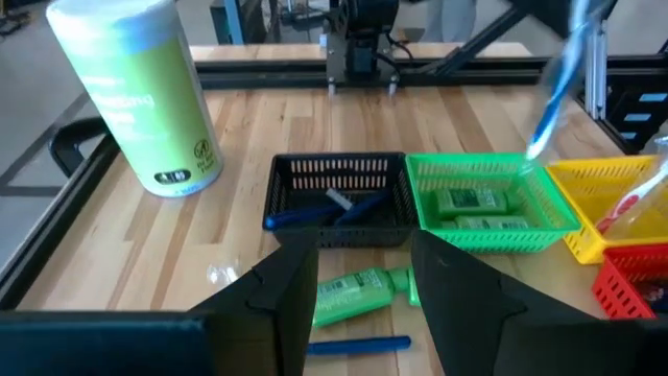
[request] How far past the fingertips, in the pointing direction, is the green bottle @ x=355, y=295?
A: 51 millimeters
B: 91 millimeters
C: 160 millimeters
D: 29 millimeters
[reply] C
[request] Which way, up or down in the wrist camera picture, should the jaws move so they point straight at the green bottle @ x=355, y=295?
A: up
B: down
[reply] B
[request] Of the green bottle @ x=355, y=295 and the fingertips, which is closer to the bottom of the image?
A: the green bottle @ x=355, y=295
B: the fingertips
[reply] A
